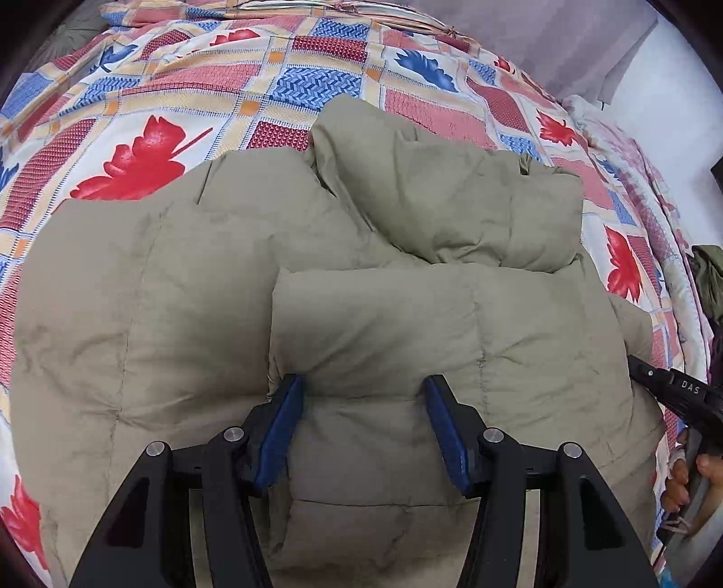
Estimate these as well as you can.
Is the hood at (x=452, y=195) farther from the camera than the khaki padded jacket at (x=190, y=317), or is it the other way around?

The hood.

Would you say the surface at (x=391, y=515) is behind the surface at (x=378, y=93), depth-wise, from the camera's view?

No.

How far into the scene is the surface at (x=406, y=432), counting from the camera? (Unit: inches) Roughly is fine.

4 inches.

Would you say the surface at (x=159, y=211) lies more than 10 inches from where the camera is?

No.

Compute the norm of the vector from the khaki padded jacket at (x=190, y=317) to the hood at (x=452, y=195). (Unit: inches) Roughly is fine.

6 inches.

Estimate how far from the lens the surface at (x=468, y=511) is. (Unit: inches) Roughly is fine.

3 inches.

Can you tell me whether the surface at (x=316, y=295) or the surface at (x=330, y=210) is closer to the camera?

The surface at (x=316, y=295).

